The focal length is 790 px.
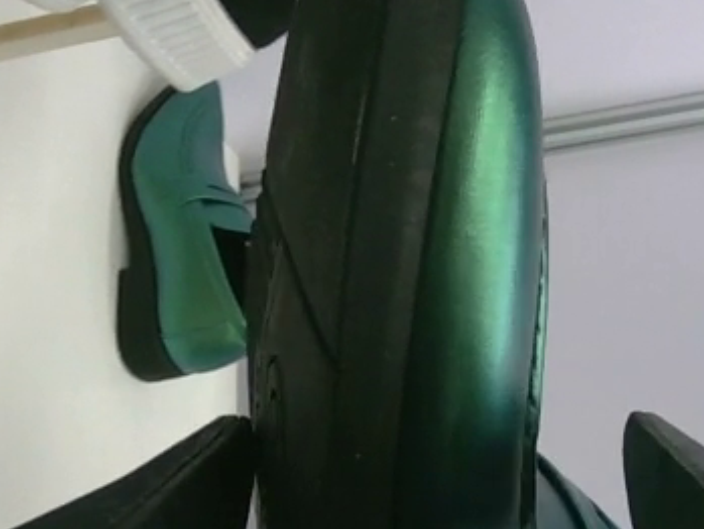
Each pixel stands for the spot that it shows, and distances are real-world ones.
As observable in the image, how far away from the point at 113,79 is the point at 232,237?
169mm

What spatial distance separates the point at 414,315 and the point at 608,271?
77.8 cm

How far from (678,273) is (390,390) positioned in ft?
2.565

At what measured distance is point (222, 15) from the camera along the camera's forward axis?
1.000 ft

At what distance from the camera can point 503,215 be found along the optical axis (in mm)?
97

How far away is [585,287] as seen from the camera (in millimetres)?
829

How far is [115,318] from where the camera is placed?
0.639 meters

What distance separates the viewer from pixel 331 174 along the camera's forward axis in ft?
0.333

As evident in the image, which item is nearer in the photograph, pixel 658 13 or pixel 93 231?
pixel 93 231

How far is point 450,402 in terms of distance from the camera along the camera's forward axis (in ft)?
0.320

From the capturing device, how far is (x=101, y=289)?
628mm

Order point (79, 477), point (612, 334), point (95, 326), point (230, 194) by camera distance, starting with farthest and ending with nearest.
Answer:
1. point (612, 334)
2. point (230, 194)
3. point (95, 326)
4. point (79, 477)

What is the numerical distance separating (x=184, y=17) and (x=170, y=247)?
14.75 inches

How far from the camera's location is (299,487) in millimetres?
109

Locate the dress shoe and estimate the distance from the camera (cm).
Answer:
(420, 346), 9.6 cm

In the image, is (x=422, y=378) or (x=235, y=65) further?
(x=235, y=65)

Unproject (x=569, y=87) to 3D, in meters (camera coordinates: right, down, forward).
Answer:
(0.237, -0.191, 0.853)

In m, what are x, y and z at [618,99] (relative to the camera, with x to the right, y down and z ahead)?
(0.298, -0.184, 0.872)
